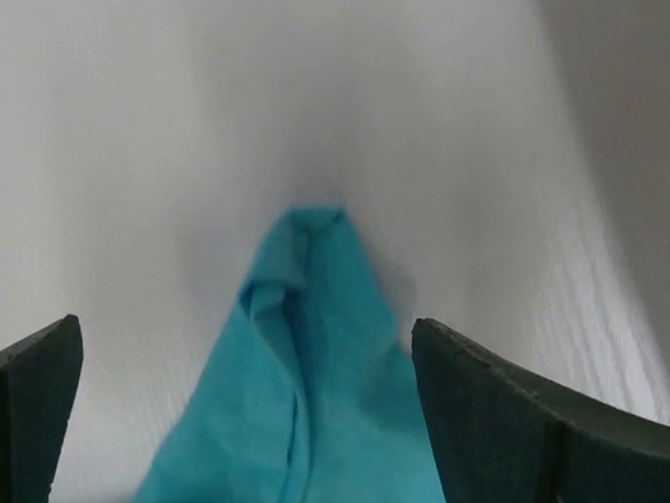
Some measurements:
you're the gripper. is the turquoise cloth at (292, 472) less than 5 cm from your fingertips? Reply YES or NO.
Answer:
NO
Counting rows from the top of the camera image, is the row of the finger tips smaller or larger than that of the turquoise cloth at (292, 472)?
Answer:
smaller
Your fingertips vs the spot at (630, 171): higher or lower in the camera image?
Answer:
lower
